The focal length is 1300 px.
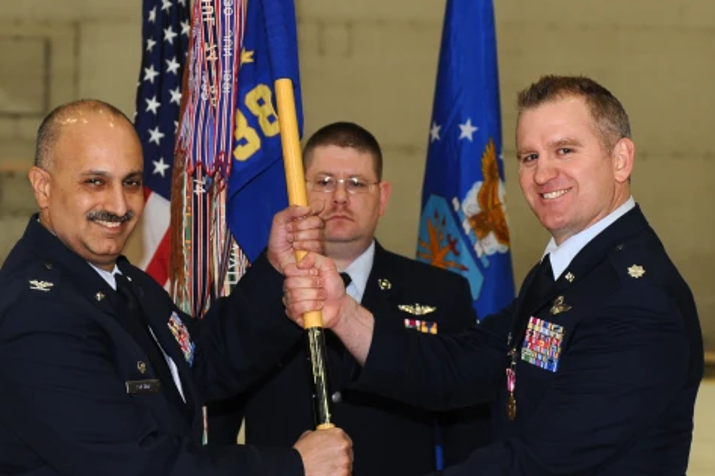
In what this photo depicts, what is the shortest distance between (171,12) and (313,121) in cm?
531

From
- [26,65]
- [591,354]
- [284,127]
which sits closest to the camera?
[591,354]

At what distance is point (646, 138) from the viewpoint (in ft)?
35.8

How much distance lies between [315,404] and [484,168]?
249cm

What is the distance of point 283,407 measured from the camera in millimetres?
3172

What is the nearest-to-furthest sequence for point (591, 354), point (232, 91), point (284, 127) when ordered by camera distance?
point (591, 354), point (284, 127), point (232, 91)

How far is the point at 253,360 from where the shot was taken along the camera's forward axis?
288cm

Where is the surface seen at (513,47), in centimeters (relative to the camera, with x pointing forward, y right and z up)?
(1081, 129, 159)

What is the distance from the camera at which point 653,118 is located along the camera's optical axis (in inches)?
430

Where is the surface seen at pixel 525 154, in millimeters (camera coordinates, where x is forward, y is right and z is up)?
(2411, 310, 154)

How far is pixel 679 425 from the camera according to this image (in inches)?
89.8

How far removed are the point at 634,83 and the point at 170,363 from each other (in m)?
8.95

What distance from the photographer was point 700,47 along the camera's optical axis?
1097cm

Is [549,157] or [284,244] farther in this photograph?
[284,244]

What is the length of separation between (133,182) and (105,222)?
0.10 metres

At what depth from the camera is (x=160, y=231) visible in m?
4.98

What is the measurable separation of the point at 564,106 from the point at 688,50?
9021 millimetres

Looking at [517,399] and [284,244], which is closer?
[517,399]

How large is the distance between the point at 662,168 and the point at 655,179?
0.12 meters

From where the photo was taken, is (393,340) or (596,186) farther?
(393,340)

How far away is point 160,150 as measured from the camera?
5236 millimetres

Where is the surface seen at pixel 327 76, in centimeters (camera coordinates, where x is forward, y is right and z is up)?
(1078, -25, 135)

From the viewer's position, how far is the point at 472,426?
3208 mm
